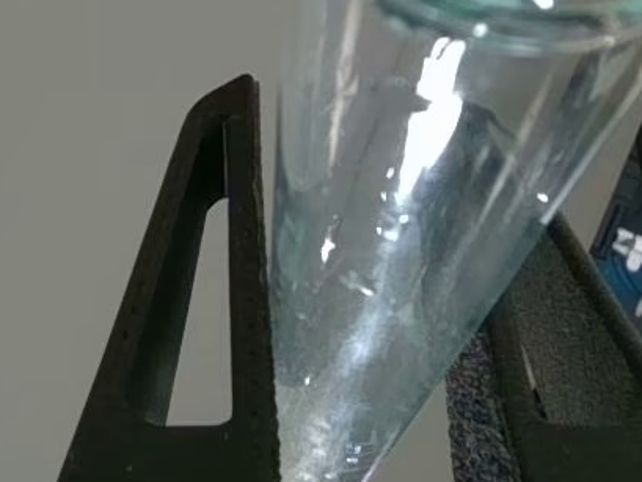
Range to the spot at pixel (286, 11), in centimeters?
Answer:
It's 51.6 cm away.
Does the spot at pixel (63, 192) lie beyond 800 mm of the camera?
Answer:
No
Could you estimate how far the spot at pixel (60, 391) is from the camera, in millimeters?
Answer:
About 507 mm.
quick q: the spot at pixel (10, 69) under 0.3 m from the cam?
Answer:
No
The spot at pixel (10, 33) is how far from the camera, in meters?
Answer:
0.400 m or so.
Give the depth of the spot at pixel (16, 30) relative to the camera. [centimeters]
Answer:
It's 40.2 cm away.
